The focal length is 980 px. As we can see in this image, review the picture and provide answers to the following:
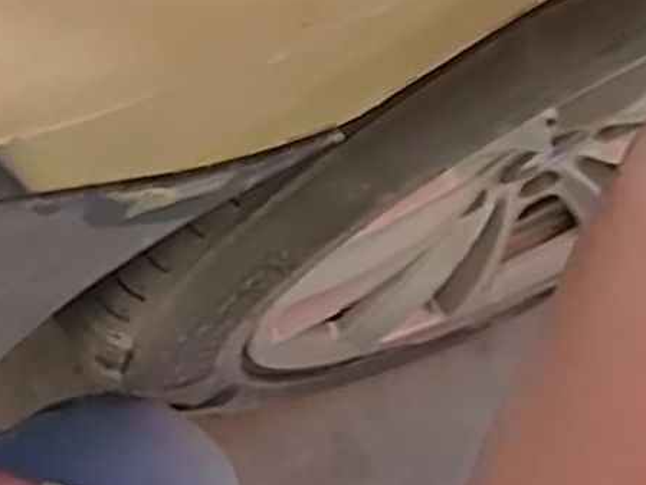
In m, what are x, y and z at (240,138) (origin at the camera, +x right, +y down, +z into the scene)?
(-0.023, -0.029, 0.273)

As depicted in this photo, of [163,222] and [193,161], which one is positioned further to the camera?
[163,222]

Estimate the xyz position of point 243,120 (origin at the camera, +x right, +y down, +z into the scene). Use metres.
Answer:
(-0.022, -0.033, 0.263)

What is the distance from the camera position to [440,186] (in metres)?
0.603

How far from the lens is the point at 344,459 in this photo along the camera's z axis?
92.4 centimetres

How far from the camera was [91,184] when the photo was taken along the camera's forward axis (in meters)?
0.272

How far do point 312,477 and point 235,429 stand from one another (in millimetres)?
85

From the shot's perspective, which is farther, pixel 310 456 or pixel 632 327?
pixel 310 456

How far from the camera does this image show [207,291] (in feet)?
1.539

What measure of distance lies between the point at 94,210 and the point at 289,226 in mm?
152

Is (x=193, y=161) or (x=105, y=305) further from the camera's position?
(x=105, y=305)

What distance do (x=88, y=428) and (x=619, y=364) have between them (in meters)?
0.407

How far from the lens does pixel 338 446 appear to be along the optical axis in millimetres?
928

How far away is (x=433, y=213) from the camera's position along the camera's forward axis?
62.2 centimetres

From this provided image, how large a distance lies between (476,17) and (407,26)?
0.024 m

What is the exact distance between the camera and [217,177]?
288 mm

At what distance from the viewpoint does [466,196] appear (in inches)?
25.09

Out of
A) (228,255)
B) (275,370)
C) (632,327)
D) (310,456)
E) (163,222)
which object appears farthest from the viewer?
(310,456)

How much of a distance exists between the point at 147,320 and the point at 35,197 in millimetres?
223

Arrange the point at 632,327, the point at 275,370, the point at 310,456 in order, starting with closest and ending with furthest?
the point at 632,327, the point at 275,370, the point at 310,456

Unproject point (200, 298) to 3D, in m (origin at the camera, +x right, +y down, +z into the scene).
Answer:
(-0.060, 0.027, 0.475)

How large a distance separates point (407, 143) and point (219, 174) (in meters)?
0.137

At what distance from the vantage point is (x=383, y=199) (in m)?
0.437
